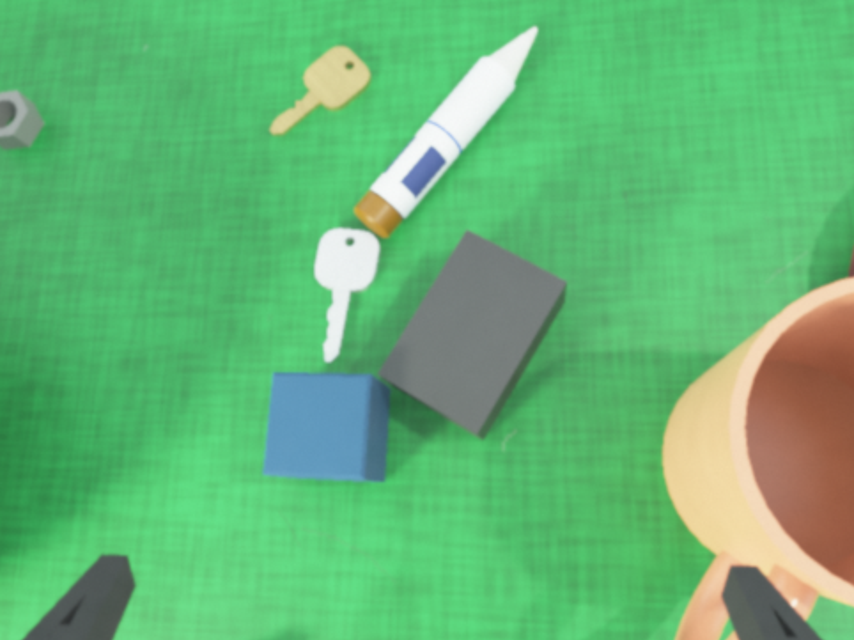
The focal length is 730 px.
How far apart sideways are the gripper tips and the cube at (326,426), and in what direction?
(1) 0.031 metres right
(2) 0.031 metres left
(2)
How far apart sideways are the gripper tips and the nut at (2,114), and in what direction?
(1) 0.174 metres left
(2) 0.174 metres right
(1)
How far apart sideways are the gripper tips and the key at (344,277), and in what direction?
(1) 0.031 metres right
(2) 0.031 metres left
(2)
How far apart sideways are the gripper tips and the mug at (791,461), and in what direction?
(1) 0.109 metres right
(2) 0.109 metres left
(1)
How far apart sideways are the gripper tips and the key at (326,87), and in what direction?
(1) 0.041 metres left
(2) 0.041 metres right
(1)
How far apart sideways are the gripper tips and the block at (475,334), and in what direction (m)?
0.013 metres right
